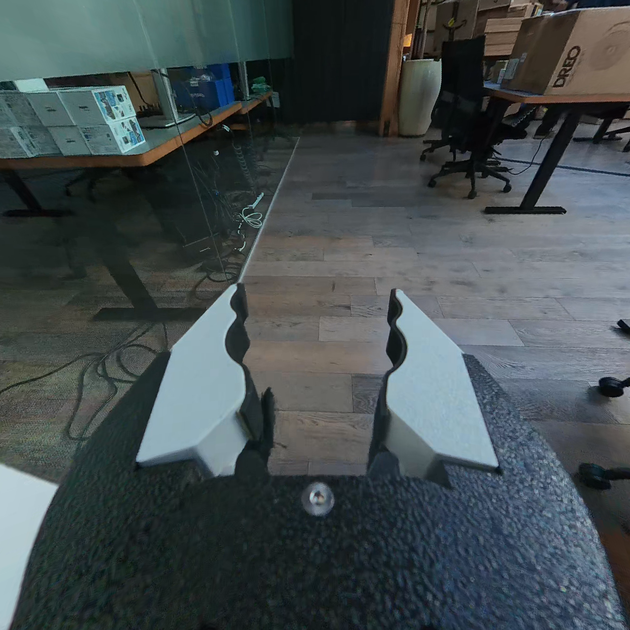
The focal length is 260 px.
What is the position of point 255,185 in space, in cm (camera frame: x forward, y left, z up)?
(208.6, 47.3, 101.9)

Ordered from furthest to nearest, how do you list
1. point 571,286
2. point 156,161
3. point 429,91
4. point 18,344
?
point 429,91 → point 571,286 → point 18,344 → point 156,161

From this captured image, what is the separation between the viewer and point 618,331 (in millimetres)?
1197

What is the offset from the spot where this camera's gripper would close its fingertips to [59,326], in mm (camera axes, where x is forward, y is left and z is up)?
(1184, 1294, -72)

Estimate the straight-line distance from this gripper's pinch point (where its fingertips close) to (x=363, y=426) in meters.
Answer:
0.89

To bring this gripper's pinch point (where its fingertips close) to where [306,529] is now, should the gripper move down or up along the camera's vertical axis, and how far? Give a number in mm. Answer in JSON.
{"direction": "down", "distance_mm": 52}

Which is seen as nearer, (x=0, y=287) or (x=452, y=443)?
(x=452, y=443)

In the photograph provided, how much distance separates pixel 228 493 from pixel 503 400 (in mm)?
73

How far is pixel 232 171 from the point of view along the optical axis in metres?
1.58

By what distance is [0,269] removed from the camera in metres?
1.72

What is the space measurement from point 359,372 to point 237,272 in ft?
3.17

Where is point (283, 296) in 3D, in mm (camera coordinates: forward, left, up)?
(1447, 173, 102)

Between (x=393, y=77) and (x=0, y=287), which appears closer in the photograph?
(x=0, y=287)

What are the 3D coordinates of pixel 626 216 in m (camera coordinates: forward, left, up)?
(2.002, -2.359, 0.744)

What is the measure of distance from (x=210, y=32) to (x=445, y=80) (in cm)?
274.0

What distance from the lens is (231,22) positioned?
1379mm

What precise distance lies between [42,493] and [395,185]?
9.647 feet

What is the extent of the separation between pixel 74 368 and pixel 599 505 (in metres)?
1.92

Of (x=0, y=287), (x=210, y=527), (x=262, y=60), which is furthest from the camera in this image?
(x=262, y=60)

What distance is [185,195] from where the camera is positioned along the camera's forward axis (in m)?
1.05

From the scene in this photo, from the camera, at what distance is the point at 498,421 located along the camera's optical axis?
6.8 centimetres

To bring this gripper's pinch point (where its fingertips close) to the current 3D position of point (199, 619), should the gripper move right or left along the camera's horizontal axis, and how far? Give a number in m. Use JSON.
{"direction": "left", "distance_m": 0.016}

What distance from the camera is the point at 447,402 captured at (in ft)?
0.24

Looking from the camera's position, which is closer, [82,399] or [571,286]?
[82,399]

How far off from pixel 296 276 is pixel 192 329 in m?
1.50

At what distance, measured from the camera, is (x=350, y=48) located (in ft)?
14.02

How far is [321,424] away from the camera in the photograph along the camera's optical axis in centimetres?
93.5
